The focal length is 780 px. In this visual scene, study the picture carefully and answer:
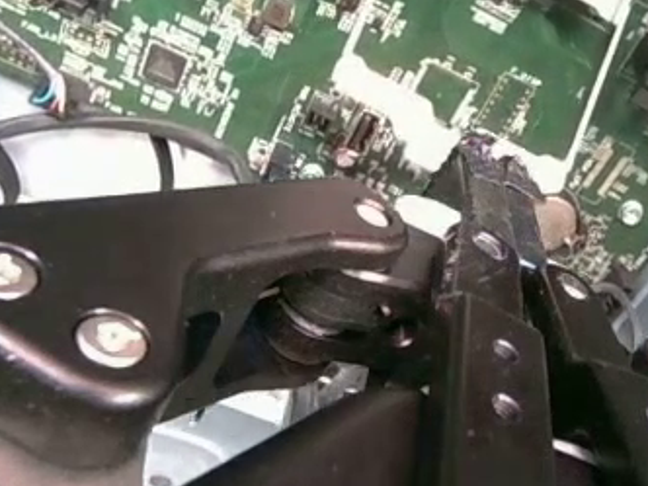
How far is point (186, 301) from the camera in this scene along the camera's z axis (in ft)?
0.276

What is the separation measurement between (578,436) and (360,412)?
32 mm

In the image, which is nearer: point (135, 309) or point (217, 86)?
point (135, 309)

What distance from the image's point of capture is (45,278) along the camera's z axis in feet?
0.248

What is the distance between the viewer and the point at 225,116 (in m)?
0.235

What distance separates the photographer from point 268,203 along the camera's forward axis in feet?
0.344

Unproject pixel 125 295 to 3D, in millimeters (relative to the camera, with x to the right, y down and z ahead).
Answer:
(-19, 5, 78)

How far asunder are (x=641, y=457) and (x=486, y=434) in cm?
2.1

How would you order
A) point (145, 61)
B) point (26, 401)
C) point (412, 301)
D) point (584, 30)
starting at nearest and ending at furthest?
point (26, 401)
point (412, 301)
point (584, 30)
point (145, 61)

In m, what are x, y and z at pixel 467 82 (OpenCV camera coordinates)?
(0.041, -0.046, 0.219)

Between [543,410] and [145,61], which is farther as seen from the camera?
[145,61]

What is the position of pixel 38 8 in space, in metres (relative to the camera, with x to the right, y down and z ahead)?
(-0.078, -0.065, 0.224)

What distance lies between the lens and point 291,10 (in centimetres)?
21.4

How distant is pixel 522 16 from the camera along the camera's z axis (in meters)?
0.207

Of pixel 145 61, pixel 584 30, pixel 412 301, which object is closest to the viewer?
pixel 412 301

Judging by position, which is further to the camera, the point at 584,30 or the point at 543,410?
the point at 584,30

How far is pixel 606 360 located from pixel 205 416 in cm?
11.0

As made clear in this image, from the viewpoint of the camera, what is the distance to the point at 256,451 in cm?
7.3

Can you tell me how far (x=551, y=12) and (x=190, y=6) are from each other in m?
0.099

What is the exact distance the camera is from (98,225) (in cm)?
8.6

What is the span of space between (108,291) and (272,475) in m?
0.024

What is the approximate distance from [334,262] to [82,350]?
0.043 meters

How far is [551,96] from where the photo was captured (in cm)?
21.8
